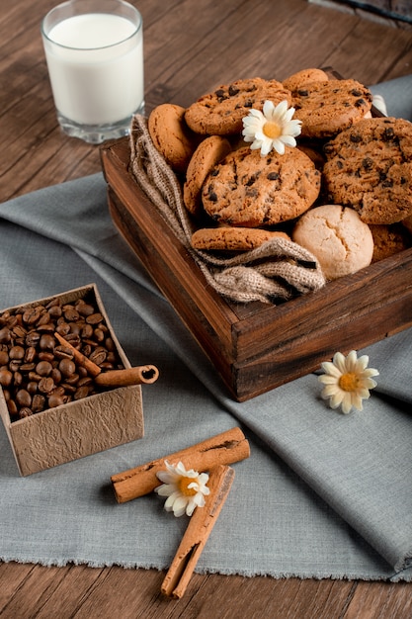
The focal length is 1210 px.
depth at the cinnamon stick at (190, 459) (cm)	69.8
depth at the round white cookie at (335, 239) (cm)	70.1
depth at the cracked cookie at (260, 188) (cm)	70.7
depth at the wooden box side panel at (173, 291) (cm)	77.9
